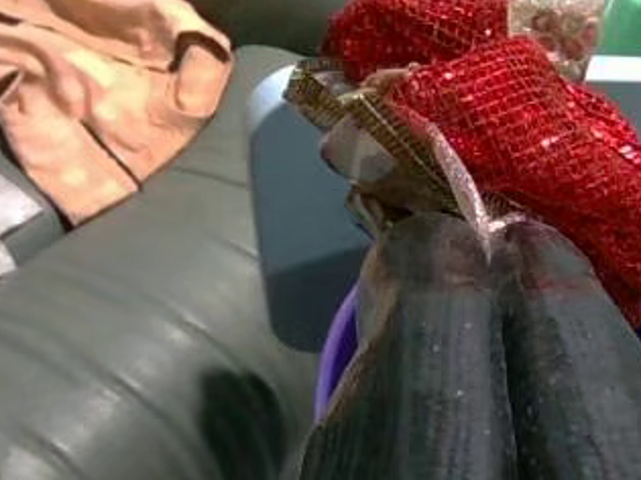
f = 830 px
Work out which of the point at 78,334 and the point at 94,161 is closer to the camera.
[a] the point at 94,161
[b] the point at 78,334
b

Tell me whether the point at 157,448 is closer to the camera than the point at 9,98.
[a] No
[b] Yes
b

Out of the point at 503,49 and the point at 39,407, which one is the farther away?
[a] the point at 503,49
[b] the point at 39,407
b

Distance of the point at 49,326 from the lens?
[a] 113.4 centimeters
[b] 53.1 centimeters
[c] 242.2 centimeters
b

Using depth, how far is the point at 39,407 from the point at 157,448?
[a] 6.9 centimeters
[b] 49.7 centimeters
[c] 25.7 centimeters
[d] 13.3 centimeters
a

distance from the point at 503,49 to the point at 94,161?
[a] 27.1 centimeters
[b] 59.2 centimeters
b

